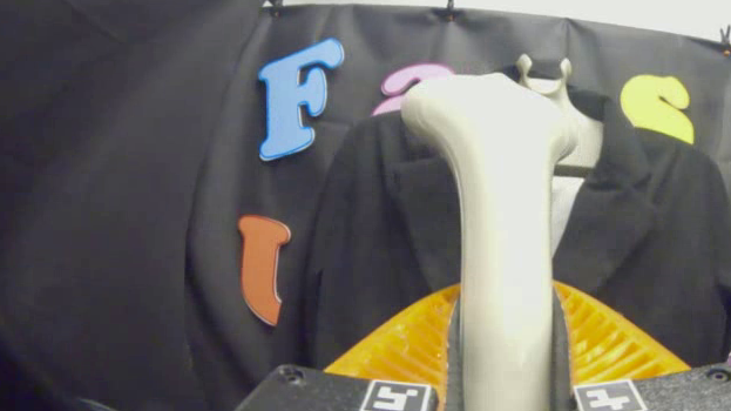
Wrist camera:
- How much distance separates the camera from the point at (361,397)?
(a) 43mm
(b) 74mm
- b
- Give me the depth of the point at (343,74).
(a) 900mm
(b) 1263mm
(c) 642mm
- a
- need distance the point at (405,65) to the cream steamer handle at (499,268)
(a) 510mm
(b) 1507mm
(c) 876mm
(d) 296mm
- c
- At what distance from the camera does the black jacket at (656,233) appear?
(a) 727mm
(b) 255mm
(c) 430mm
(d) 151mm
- b
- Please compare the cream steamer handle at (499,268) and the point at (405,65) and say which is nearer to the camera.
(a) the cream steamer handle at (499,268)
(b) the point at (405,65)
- a
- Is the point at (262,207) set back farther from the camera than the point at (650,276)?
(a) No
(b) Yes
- b
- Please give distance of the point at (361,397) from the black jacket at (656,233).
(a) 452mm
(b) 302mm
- b
